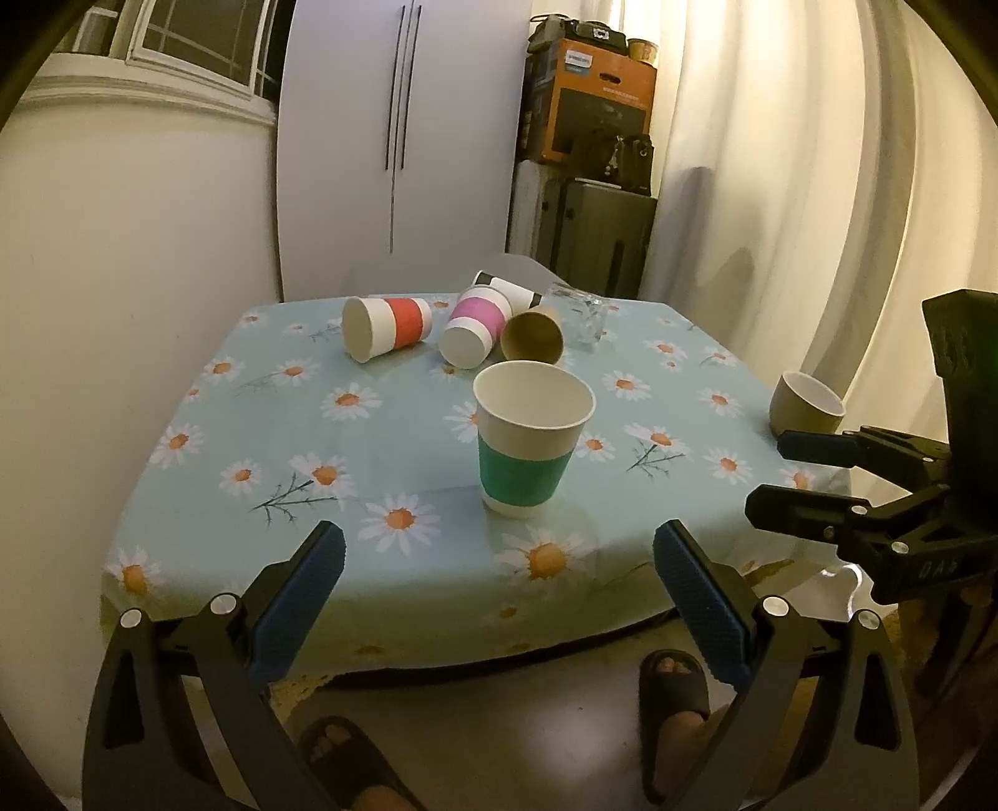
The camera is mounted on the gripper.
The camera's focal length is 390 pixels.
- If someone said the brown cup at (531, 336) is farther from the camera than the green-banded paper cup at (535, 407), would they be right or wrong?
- right
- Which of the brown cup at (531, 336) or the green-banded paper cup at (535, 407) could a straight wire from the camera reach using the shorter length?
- the green-banded paper cup
